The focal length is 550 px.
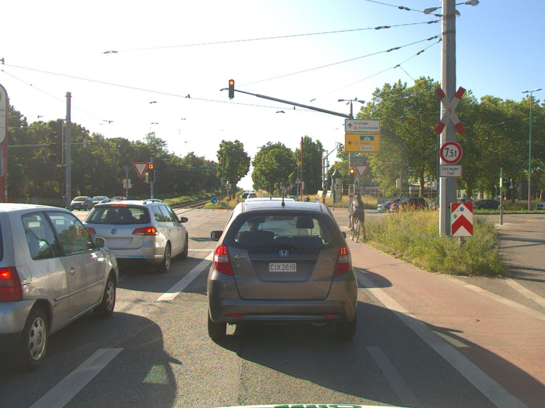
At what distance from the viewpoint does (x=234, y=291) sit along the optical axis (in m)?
5.79

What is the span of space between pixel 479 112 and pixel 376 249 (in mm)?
67828

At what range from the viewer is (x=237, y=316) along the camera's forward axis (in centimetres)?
551

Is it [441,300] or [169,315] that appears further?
[441,300]

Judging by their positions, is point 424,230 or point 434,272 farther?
point 424,230

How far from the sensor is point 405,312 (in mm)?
7683

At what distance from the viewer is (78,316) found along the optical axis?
596 centimetres

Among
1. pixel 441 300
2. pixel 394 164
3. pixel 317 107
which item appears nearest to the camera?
pixel 441 300

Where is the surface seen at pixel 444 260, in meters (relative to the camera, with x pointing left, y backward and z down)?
(-4.04, -12.78, 1.28)

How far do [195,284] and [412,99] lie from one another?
70561 millimetres

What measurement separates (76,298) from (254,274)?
1.86 m

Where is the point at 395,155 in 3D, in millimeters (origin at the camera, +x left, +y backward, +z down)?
(-17544, -77539, -6624)

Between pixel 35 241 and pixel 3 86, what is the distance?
6.34m

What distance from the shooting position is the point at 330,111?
96.7ft

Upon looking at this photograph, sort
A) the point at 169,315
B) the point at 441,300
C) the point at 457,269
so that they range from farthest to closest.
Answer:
the point at 457,269 > the point at 441,300 > the point at 169,315

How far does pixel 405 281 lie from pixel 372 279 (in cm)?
64

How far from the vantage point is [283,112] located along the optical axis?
87.4 ft

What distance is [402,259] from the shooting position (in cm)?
1468

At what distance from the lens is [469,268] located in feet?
39.4

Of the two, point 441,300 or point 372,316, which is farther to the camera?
point 441,300

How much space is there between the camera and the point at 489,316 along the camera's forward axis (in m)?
7.51

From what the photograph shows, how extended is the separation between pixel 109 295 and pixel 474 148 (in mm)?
73298

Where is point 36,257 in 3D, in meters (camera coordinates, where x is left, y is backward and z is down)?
(2.22, -5.24, 0.48)
